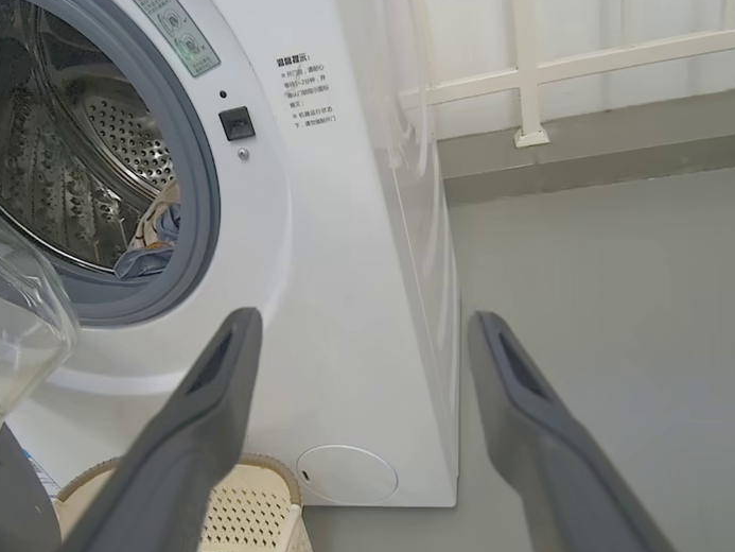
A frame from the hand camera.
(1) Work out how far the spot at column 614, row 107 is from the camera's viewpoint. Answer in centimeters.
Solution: Around 113.3 centimeters.
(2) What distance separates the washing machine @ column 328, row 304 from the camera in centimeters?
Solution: The depth is 41.3 centimeters.
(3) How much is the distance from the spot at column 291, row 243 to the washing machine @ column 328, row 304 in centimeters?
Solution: About 6.0 centimeters.
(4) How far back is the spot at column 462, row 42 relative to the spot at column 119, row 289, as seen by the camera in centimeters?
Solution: That's about 53.0 centimeters.
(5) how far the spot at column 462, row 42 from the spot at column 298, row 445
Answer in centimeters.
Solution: About 86.9 centimeters apart.
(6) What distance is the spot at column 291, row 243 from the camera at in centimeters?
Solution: Its depth is about 38.7 centimeters.
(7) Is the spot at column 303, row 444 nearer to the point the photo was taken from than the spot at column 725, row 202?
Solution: yep
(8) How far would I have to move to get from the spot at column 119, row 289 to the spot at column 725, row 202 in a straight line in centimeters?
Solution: 99.6 centimeters
